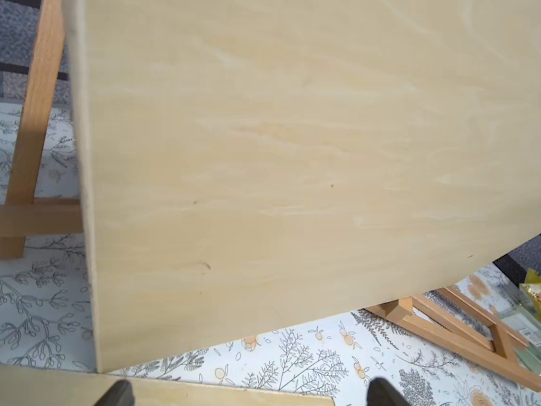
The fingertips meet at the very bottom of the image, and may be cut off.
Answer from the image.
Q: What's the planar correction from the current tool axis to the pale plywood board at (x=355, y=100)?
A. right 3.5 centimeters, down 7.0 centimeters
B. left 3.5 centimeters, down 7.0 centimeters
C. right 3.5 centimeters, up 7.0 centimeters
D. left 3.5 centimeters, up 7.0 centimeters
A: C
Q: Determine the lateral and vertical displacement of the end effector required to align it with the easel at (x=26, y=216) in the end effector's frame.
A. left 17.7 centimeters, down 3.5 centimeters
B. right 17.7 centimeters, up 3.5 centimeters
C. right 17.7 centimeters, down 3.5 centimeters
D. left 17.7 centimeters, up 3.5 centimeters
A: A
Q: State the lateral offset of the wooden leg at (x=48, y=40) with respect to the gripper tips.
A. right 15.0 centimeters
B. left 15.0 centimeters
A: B
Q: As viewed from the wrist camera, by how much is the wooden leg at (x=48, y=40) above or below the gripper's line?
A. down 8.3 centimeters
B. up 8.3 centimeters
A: B
